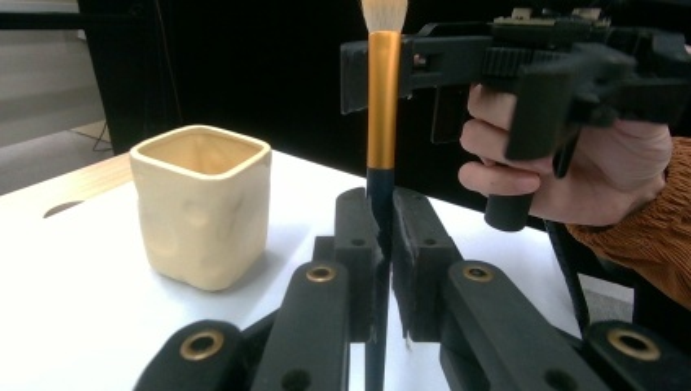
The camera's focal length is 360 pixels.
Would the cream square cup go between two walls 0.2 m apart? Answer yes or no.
Yes.

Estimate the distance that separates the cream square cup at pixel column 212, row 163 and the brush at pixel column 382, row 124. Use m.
It comes to 0.268 m.

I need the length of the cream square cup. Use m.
Estimated 0.135 m.

